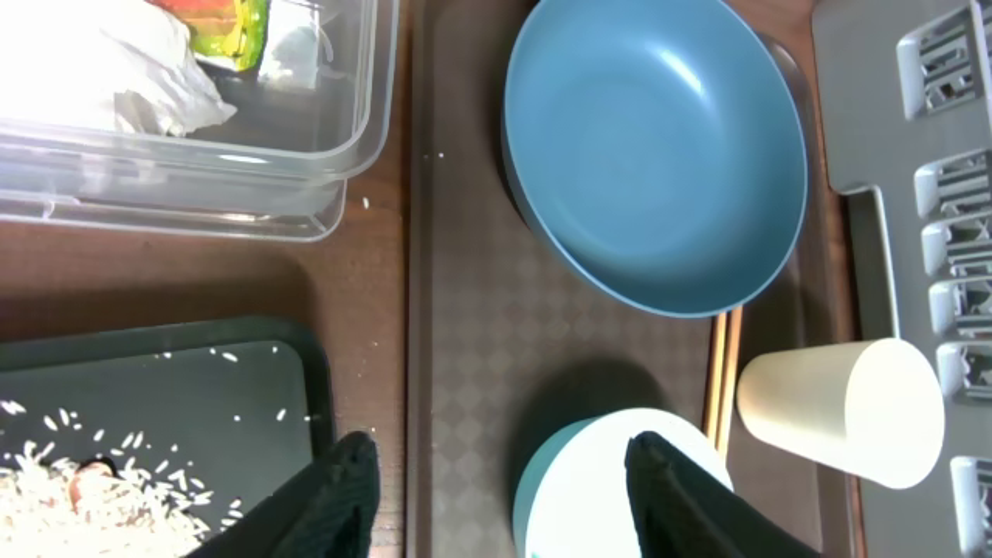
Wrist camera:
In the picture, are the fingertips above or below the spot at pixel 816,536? above
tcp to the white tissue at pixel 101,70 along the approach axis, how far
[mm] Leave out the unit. 132
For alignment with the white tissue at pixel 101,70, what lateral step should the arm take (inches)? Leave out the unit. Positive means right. -6
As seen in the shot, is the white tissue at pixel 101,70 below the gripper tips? no
